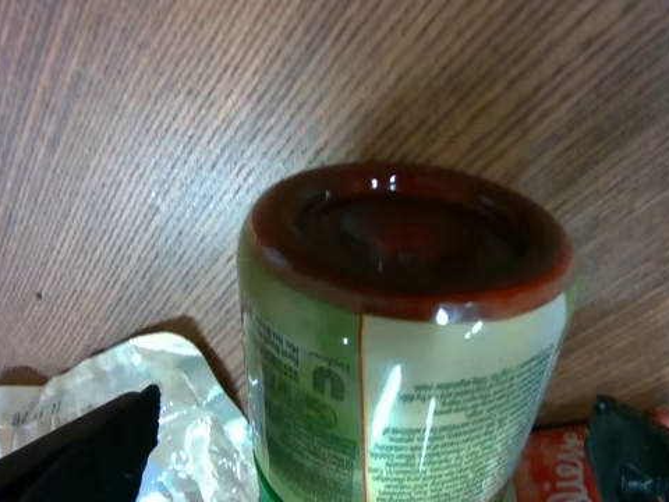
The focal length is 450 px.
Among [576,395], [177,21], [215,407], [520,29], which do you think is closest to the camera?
[520,29]

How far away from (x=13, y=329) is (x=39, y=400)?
32 mm

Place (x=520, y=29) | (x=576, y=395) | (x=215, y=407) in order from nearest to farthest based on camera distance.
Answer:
(x=520, y=29), (x=576, y=395), (x=215, y=407)

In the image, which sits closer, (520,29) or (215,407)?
(520,29)

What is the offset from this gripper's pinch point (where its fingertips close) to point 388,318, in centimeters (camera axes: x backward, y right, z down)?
(3.2, 0.0, -2.5)

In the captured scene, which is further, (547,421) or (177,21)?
(547,421)

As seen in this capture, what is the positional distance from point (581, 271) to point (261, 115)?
0.098 metres

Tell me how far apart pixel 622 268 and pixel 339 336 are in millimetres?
94

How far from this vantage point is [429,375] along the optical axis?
0.064 meters

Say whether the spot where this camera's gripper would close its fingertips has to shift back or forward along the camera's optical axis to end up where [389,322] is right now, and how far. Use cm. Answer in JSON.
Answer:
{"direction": "back", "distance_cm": 3.2}

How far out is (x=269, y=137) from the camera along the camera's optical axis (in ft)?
0.417

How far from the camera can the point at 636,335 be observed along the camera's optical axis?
12.5 centimetres

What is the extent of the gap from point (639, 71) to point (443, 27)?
0.147 ft

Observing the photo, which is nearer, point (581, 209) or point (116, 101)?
point (581, 209)

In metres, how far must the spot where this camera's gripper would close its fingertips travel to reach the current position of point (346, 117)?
0.074

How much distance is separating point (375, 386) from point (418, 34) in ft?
0.269

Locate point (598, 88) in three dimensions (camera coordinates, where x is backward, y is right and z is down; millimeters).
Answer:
(-99, 61, -37)

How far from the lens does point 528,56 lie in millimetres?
100

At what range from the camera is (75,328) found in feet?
0.617

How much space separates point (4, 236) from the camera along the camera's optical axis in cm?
17.4

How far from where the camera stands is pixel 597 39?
95 mm

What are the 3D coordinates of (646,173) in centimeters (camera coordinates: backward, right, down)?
(-10.4, 7.6, -1.9)

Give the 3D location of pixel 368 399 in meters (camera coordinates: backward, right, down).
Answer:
(-0.067, 0.005, 0.022)

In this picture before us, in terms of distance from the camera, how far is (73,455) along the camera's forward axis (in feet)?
0.242

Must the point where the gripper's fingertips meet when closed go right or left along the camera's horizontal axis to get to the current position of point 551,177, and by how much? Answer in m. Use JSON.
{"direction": "right", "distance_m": 0.048}

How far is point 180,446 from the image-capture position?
18.5cm

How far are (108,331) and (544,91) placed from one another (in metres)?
0.175
